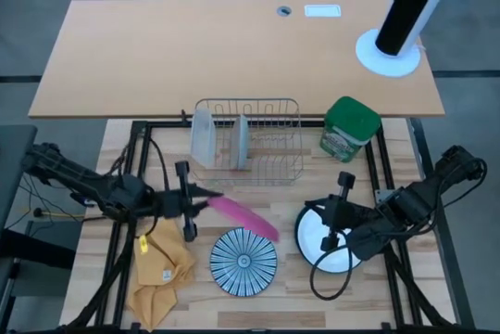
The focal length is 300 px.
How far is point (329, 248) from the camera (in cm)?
63.7
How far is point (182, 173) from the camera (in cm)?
63.7
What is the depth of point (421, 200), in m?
0.545
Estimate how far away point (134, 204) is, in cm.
60.7
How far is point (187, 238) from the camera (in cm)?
65.1
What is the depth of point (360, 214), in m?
0.609
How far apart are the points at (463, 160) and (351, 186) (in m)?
0.231
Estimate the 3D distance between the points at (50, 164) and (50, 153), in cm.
2.7
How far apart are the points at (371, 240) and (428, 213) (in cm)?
11.6
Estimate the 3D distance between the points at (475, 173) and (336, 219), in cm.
34.3
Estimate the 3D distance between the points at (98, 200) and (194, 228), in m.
0.355
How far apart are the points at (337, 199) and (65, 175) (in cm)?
61.6
